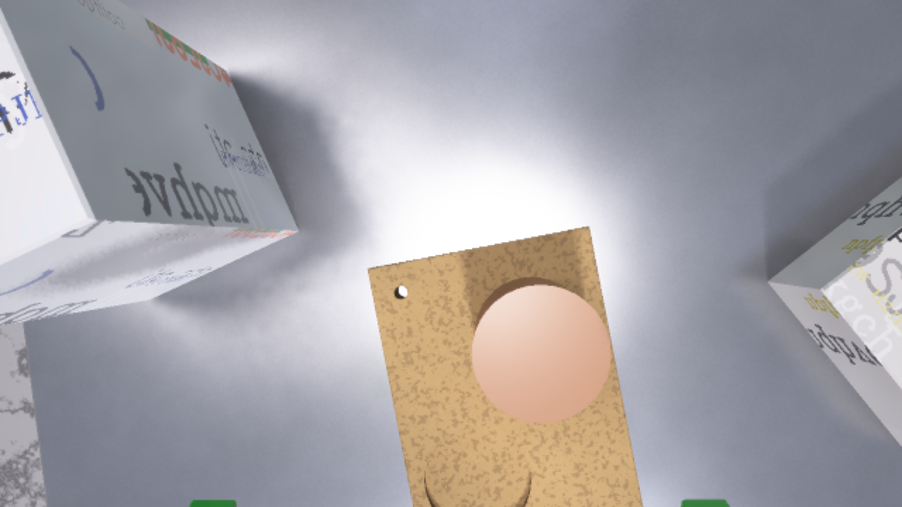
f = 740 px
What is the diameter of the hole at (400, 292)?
0.4 cm.

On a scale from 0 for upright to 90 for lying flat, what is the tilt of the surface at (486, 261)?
90 deg.

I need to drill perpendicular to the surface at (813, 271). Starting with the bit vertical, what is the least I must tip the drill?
90 deg.

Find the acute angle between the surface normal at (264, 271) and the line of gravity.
0 deg.

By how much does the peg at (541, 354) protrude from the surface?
4.5 cm.

